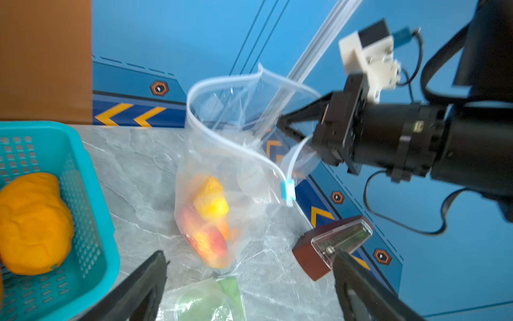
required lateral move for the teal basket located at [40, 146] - Left.
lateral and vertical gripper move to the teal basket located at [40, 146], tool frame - 13 inches left, then 1 inch down.
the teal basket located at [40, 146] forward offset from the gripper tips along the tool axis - 8 inches.
